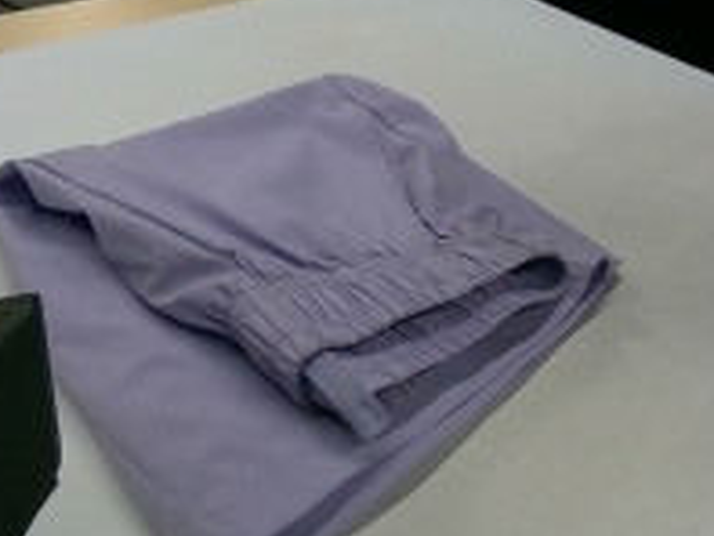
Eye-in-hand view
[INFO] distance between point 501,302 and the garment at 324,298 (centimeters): 7
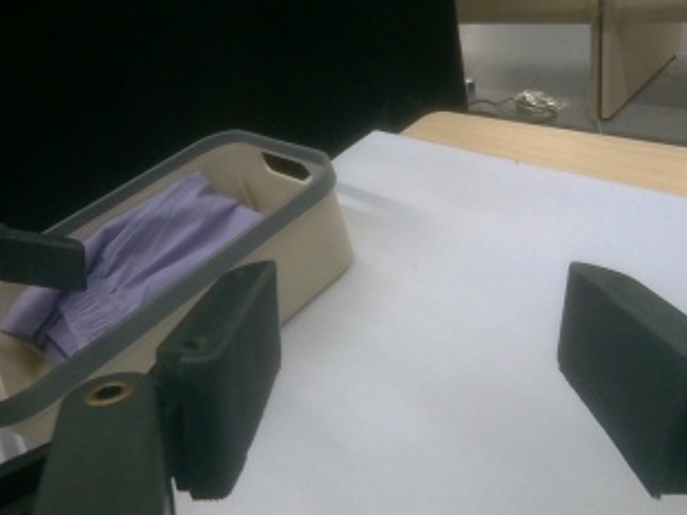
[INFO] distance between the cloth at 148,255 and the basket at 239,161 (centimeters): 13
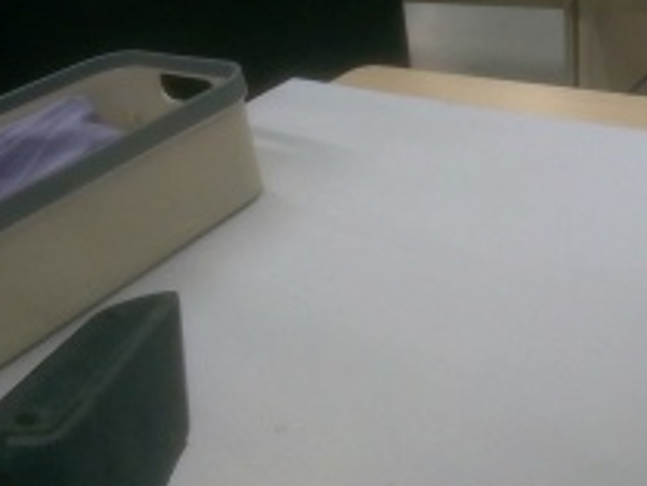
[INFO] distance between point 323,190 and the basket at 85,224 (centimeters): 16
